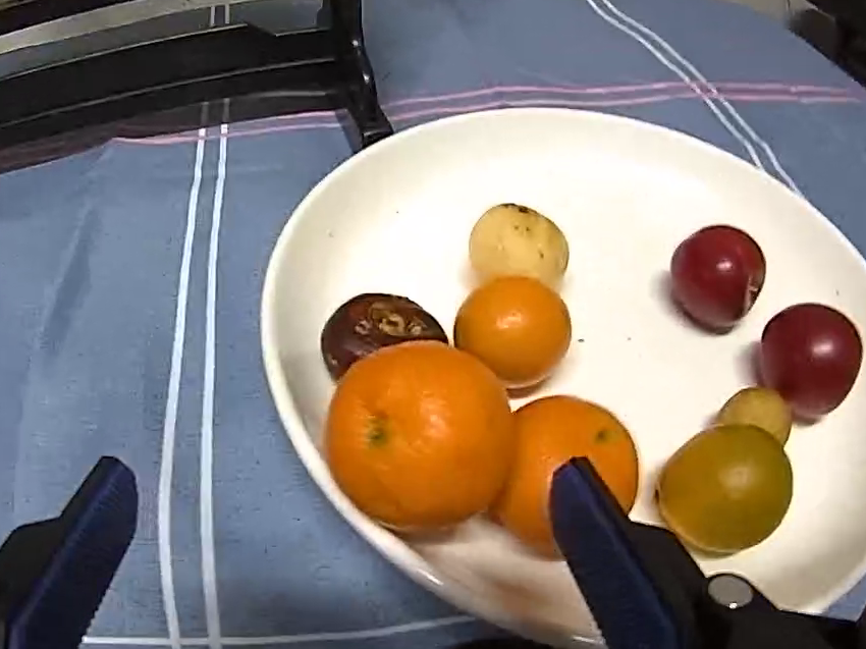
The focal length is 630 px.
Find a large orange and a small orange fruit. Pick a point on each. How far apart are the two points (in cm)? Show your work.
Large orange: at (418, 428), depth ≈ 13.1 cm
Small orange fruit: at (513, 322), depth ≈ 18.7 cm
Gap in the image plane ≈ 4.2 cm
Depth gap = 18.7 - 13.1 = 5.6 cm
Straight-line distance = √(gap in the image plane² + depth gap²) = √(4.2² + 5.6²) = 7.0 cm
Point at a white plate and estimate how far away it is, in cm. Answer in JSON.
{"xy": [627, 188], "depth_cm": 27.1}
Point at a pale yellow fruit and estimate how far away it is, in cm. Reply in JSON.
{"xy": [513, 239], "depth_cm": 21.4}
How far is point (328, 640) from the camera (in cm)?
15.5
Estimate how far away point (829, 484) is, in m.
0.161
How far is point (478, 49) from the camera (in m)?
0.387
